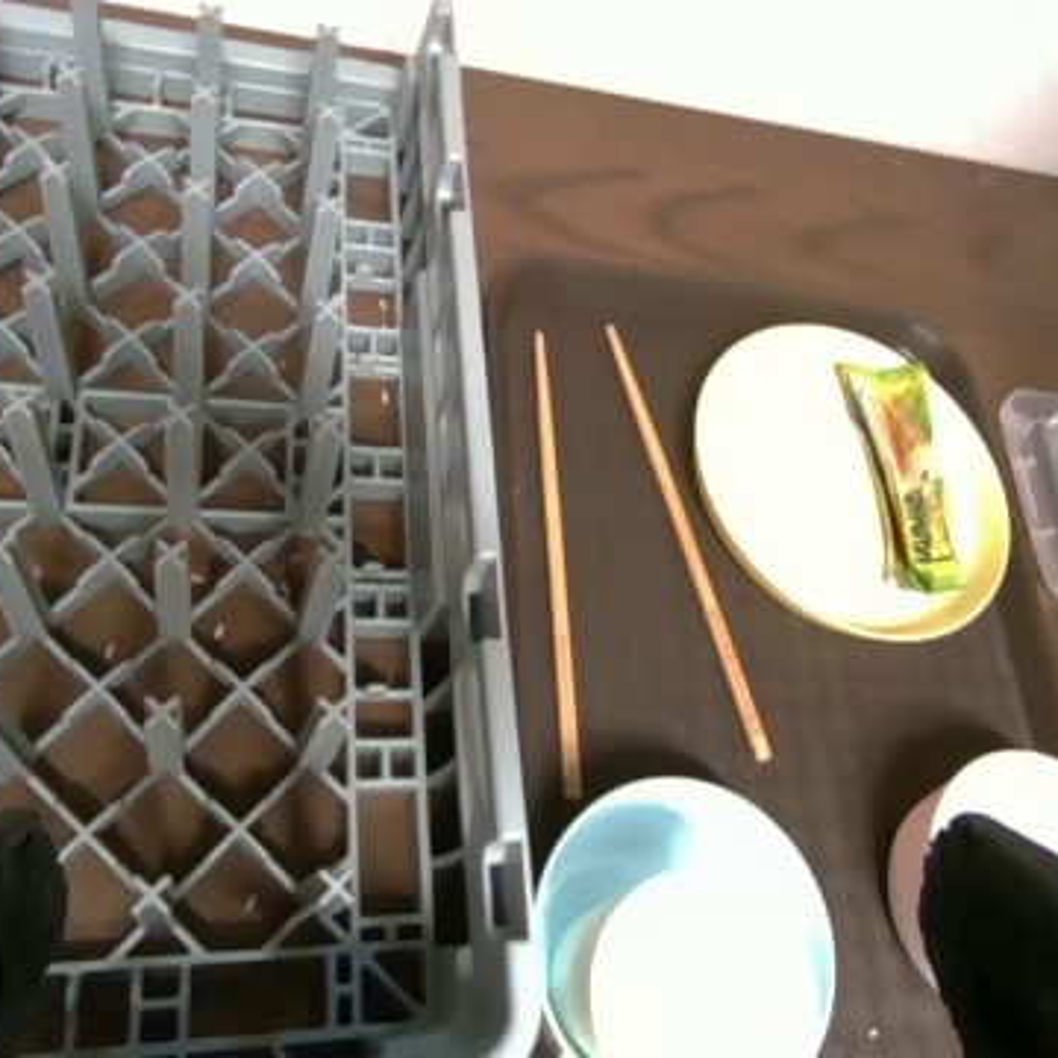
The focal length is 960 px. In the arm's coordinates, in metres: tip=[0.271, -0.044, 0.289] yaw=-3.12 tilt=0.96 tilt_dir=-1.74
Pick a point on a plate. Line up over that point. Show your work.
Plate: pixel (783, 465)
Where the gripper would land: (261, 973)
Gap right in the picture ≈ 0.244 m
Gap up in the picture ≈ 0.251 m
Picture right, in the arm's axes = (cos(yaw), sin(yaw)) = (cos(-3.12), sin(-3.12)) = (-1.000, -0.022)
Picture up, in the arm's axes = (-sin(yaw), cos(yaw)) = (0.022, -1.000)
Move = gap right × picture right + gap up × picture up = 0.244 × (-1.000, -0.022) + 0.251 × (0.022, -1.000) = (-0.238, -0.256) m
Target = tip + move = (0.271, -0.044) + (-0.238, -0.256) = (0.033, -0.300) m
Distance to move = √((-0.238)² + (-0.256)²) = 0.350 m
Lined up before the move (within 0.02 m)? 0.350 ≥ 0.02, so no
